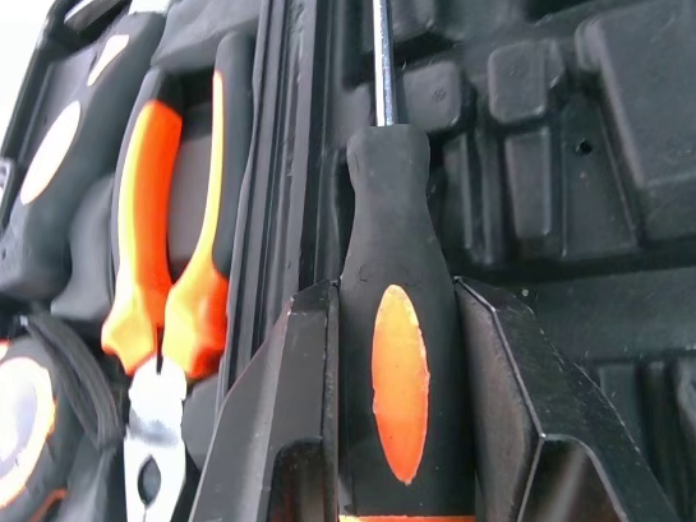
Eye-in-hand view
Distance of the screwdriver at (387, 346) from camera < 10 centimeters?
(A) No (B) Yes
B
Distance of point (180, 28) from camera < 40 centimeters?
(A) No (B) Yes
B
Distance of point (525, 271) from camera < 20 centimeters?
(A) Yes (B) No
A
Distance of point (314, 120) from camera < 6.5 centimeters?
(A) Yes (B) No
B
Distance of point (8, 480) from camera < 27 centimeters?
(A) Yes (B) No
A
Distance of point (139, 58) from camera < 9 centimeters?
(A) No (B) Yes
A
